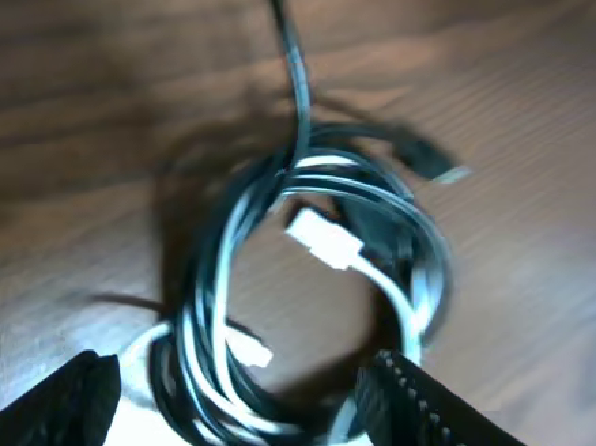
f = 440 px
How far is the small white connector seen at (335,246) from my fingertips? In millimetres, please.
87

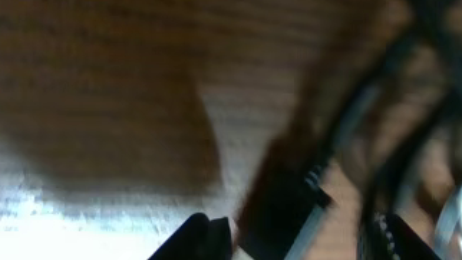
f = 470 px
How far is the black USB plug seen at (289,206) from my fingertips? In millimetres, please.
12

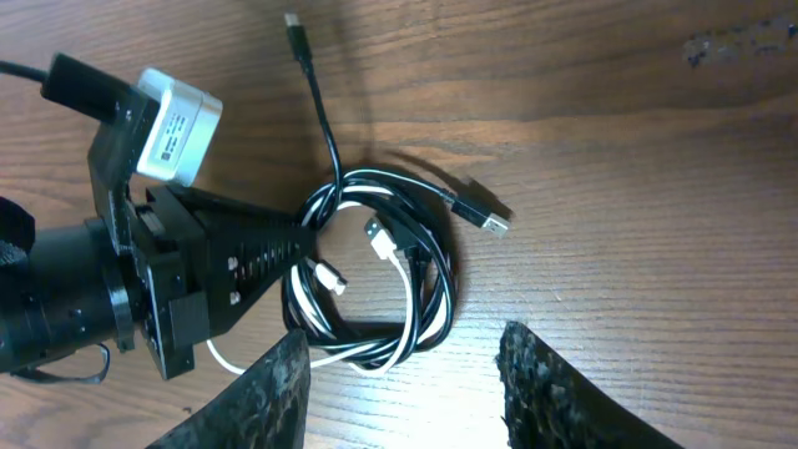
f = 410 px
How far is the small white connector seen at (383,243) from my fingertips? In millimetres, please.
155

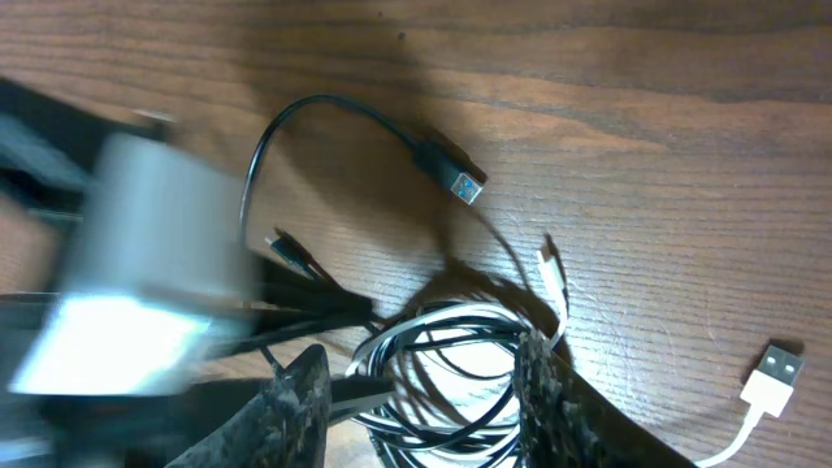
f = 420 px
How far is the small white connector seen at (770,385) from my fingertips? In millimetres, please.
179

